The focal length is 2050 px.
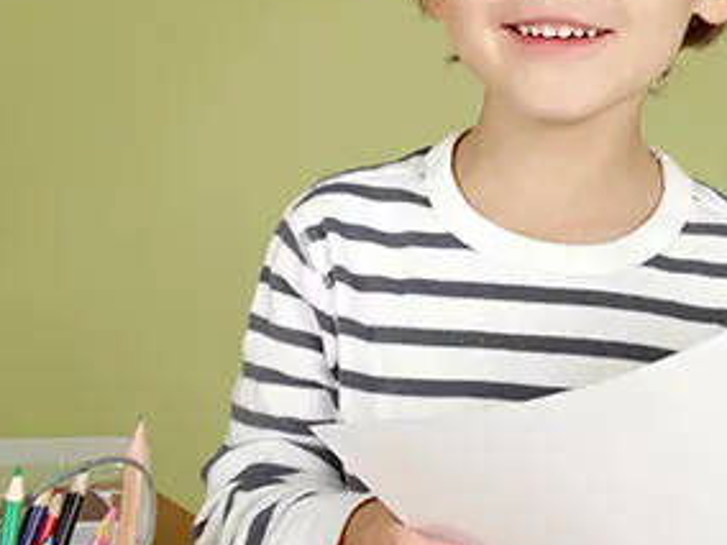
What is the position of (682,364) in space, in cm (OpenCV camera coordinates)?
(12, 3, 75)

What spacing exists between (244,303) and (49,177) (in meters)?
0.27

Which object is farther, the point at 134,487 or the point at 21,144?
the point at 21,144

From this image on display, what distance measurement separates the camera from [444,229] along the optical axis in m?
1.16

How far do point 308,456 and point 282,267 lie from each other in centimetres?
12

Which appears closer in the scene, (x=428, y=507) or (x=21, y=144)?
(x=428, y=507)

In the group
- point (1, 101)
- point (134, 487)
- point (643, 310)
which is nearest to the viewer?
point (134, 487)

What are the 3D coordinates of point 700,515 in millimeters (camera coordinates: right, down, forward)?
(131, 95, 802)

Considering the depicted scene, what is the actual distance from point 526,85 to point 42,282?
1308 mm

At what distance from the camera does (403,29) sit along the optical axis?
7.60 feet

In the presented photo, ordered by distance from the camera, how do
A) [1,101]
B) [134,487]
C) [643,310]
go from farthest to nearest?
[1,101]
[643,310]
[134,487]

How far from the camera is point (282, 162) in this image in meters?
2.32

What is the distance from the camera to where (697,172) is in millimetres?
2282

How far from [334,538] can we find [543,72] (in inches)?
11.1

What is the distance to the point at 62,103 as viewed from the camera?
2299mm

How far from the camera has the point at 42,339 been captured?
91.4 inches

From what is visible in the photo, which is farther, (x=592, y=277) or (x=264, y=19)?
(x=264, y=19)

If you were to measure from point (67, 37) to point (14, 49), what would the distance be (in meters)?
0.06

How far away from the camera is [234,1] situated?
2308 millimetres

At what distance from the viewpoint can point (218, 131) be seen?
2.31m

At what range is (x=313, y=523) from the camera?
99 centimetres

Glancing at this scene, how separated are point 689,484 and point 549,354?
34 cm

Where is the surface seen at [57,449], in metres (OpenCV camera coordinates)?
(-0.19, 0.11, 1.28)
